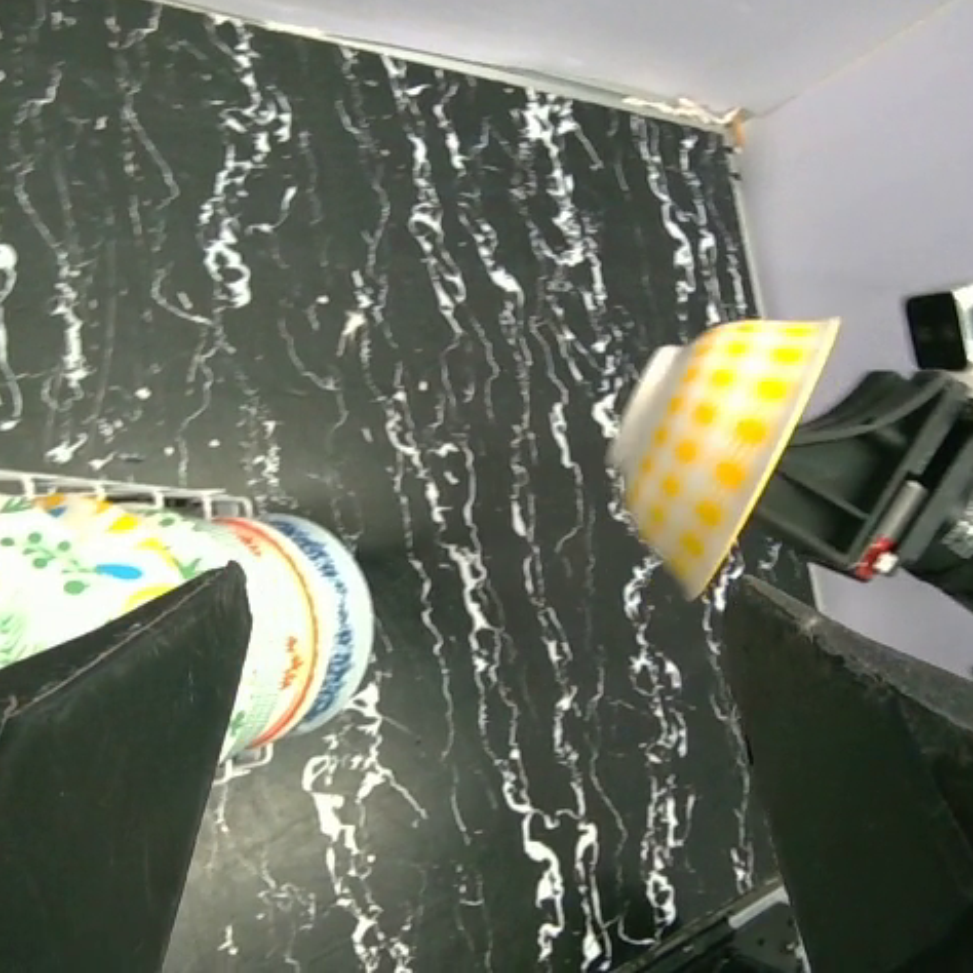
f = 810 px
* **the yellow bowl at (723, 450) ahead of fingertips along the approach axis:** 10.9 cm
* **the racked bowls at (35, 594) offset left or right of the jaws:** left: 12.8 cm
* **L/R of the yellow bowl w.r.t. gripper:** right
* **distance from camera to the racked bowls:** 22.6 cm
